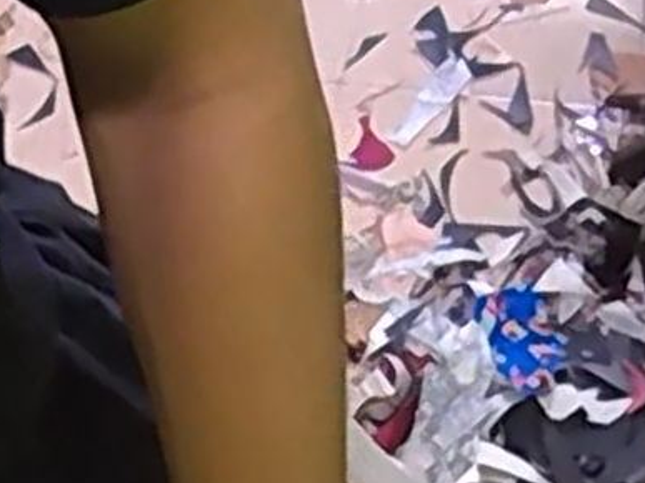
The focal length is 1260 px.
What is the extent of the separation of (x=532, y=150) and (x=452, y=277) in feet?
0.72

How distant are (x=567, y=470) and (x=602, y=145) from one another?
454mm

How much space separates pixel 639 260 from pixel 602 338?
0.349 ft

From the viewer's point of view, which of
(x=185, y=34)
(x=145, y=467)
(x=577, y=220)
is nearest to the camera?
(x=185, y=34)

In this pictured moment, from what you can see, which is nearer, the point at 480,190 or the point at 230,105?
the point at 230,105

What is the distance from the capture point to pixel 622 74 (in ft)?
5.61

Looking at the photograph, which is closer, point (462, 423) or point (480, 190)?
point (462, 423)

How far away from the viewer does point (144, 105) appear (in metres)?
0.38

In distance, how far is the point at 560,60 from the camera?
5.639 feet

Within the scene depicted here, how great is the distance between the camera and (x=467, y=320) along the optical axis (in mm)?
1514

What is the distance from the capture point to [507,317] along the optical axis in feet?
5.01

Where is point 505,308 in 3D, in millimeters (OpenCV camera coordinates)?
(224, 82, 1531)

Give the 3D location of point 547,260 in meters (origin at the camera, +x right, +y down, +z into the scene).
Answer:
(0.276, 0.024, 1.535)

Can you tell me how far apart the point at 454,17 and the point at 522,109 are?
0.19 m

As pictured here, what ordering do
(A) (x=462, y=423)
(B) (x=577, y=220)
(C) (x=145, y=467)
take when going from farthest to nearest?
(B) (x=577, y=220), (A) (x=462, y=423), (C) (x=145, y=467)

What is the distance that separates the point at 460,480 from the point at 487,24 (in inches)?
27.40

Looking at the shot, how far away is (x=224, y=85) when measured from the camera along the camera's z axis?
36.9cm

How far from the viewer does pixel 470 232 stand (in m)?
1.59

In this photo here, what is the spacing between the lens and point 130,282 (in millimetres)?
404

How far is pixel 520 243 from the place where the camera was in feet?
5.12

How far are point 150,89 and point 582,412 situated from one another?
113.0cm

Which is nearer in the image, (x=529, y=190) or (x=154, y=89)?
(x=154, y=89)

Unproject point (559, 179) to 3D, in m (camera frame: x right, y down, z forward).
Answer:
(0.306, -0.080, 1.609)
